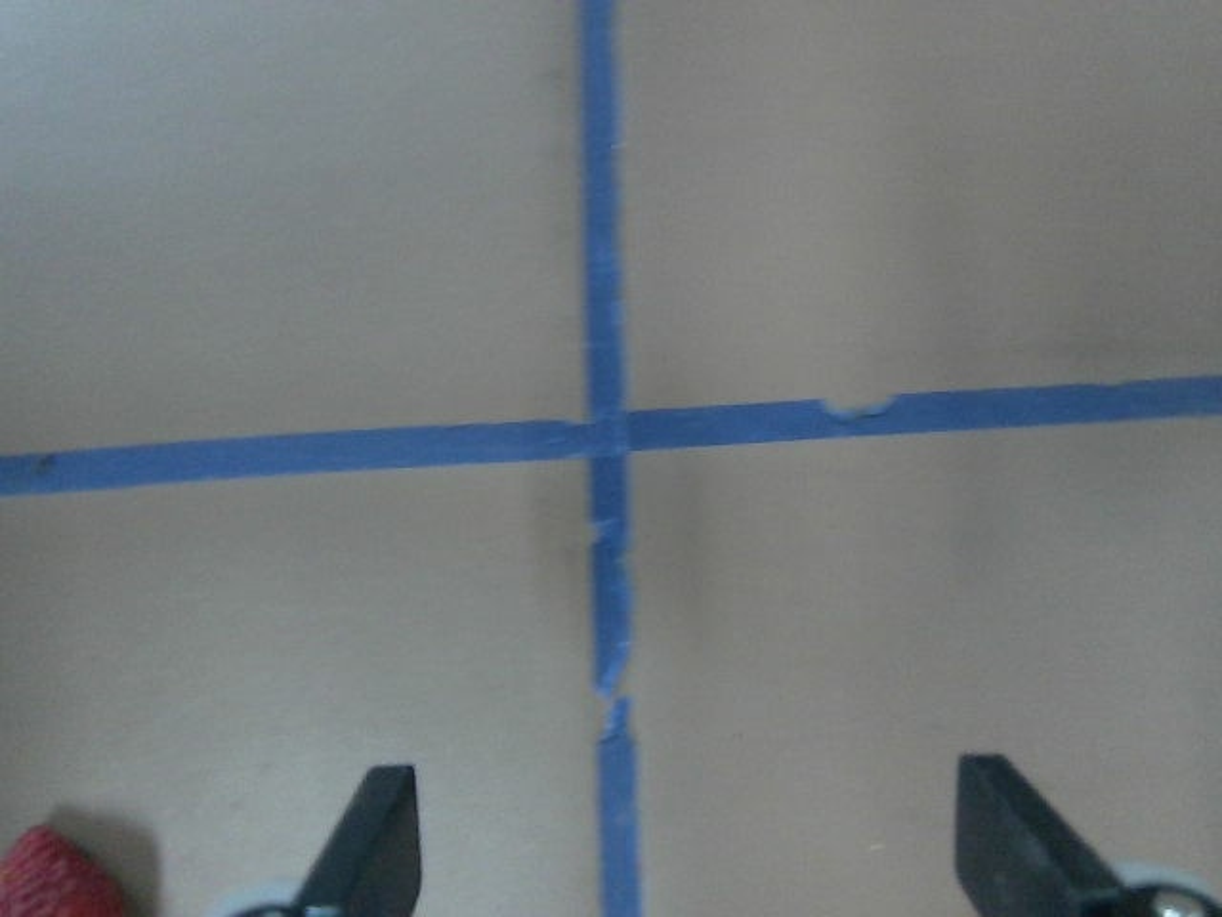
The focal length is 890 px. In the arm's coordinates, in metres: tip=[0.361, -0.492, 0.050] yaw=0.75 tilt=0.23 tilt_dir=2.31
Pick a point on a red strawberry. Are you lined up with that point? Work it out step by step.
Red strawberry: pixel (48, 879)
Where the gripper would land: (666, 729)
Gap right in the image: about -0.138 m
Gap up in the image: about -0.028 m
Image right, in the arm's axes = (cos(yaw), sin(yaw)) = (cos(0.75), sin(0.75)) = (0.732, 0.682)
Image up, in the arm's axes = (-sin(yaw), cos(yaw)) = (-0.682, 0.732)
Move = gap right * image right + gap up * image up = -0.138 * (0.732, 0.682) + (-0.028) * (-0.682, 0.732) = (-0.082, -0.115) m
Target = tip + move = (0.361, -0.492) + (-0.082, -0.115) = (0.279, -0.607) m
Length of the move = sqrt((-0.082)^2 + (-0.115)^2) = 0.141 m
Lined up (within 0.02 m)? 0.141 >= 0.02, so no
